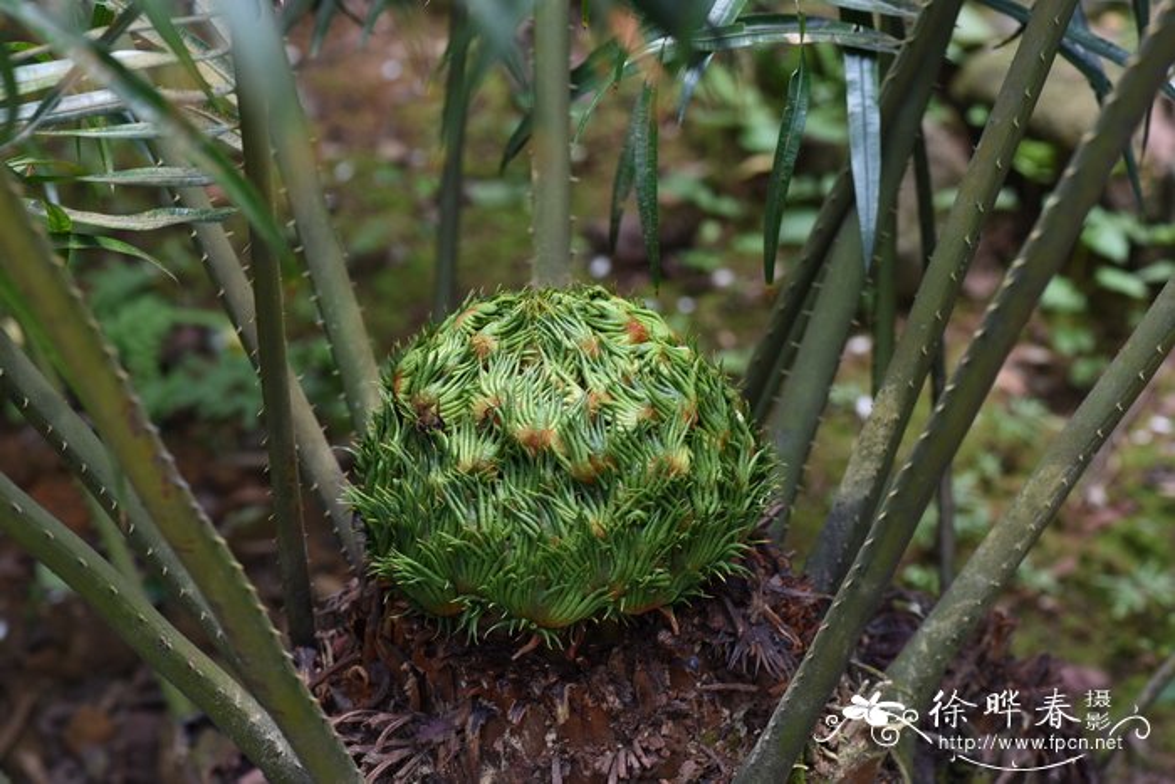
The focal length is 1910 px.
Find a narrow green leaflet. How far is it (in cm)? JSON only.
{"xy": [774, 34], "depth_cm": 113.7}
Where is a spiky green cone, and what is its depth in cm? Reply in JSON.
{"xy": [556, 465], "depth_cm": 98.6}
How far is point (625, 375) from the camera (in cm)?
100.5
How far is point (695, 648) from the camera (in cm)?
105.0
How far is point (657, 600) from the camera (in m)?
1.013
